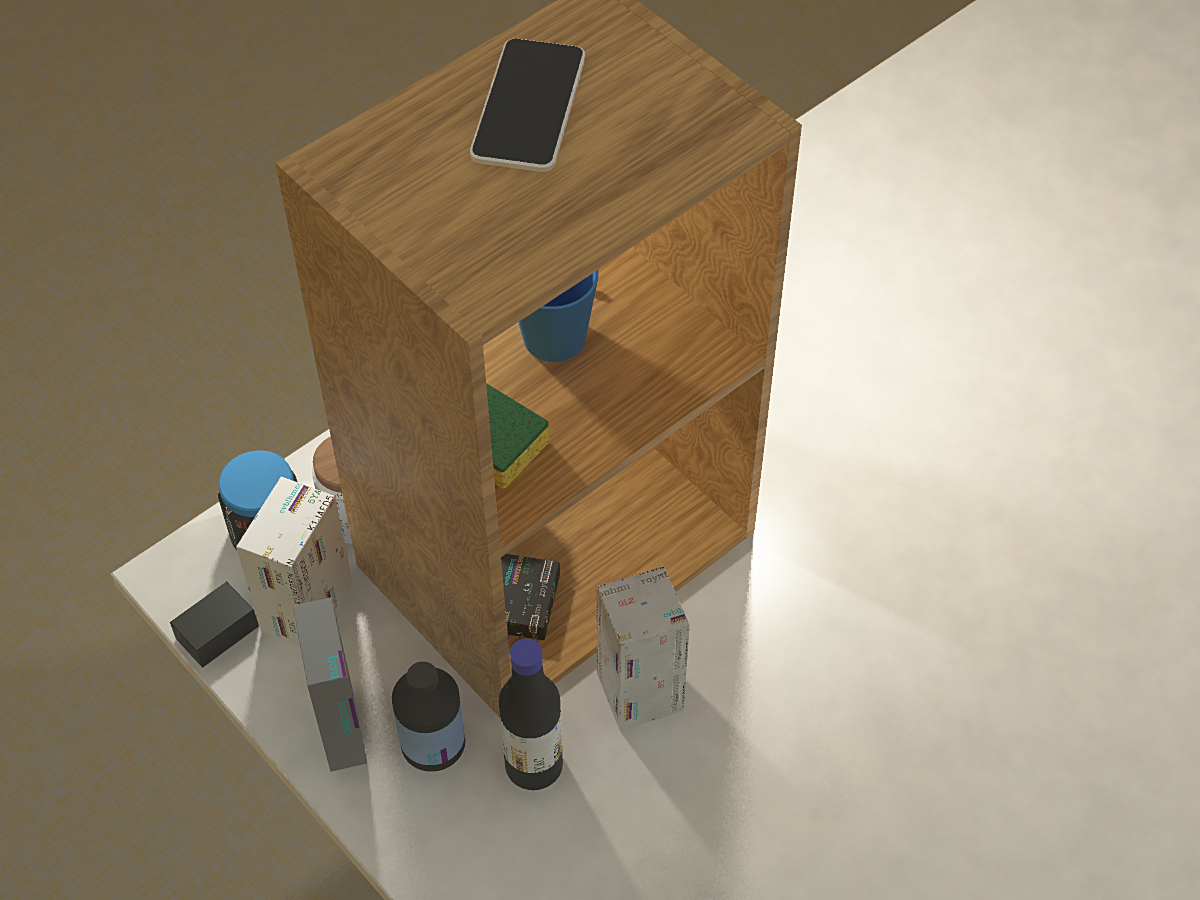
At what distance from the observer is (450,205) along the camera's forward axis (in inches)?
60.41

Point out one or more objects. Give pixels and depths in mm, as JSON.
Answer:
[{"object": "box", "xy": [529, 594], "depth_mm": 2005}]

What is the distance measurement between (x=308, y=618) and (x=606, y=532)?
0.398 meters

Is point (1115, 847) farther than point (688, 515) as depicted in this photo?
No

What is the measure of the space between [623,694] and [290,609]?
0.361 meters

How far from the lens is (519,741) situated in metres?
1.830

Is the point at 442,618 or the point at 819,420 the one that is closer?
the point at 442,618

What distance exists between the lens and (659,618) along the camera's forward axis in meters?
1.826

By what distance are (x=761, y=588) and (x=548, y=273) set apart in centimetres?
67.2

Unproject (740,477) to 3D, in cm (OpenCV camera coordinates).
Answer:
(15.2, 3.0, 201.8)

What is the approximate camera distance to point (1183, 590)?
2.052m

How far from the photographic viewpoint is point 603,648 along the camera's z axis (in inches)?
75.17

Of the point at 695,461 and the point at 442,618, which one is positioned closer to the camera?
the point at 442,618

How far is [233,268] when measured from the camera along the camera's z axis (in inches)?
126.44

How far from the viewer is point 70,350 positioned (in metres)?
3.107

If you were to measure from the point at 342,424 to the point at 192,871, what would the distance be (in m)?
1.008

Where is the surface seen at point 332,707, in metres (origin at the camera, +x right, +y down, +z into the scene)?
(-0.261, 0.251, 1.822)

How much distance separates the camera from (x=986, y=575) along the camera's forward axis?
6.773 feet
